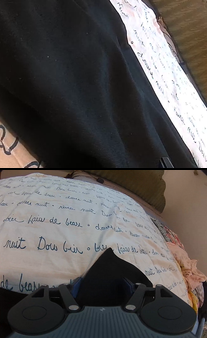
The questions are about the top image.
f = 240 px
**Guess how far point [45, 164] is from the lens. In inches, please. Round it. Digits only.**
4

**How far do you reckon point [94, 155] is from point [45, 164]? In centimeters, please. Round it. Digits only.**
3

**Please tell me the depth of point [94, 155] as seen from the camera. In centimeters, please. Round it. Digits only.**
11

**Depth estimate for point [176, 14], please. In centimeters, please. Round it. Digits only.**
143

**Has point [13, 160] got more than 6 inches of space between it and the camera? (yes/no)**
no

